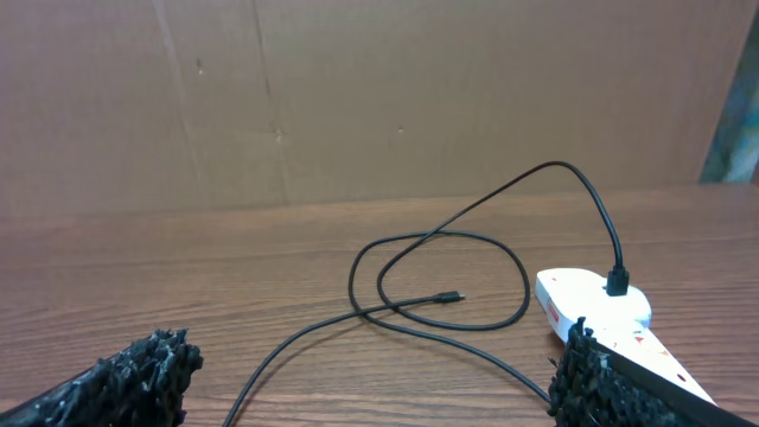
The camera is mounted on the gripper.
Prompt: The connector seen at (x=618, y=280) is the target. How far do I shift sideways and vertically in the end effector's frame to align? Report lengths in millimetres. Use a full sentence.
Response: To center the connector seen at (x=618, y=280) on the tool axis, the gripper moves 183 mm to the right and 96 mm down.

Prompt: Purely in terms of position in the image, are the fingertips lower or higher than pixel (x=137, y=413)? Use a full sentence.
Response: The fingertips are higher in the image.

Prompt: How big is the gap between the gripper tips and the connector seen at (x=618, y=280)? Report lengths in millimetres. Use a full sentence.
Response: From the end effector fingertips to the connector seen at (x=618, y=280) it is 268 mm.

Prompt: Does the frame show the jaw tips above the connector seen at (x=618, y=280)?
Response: No.

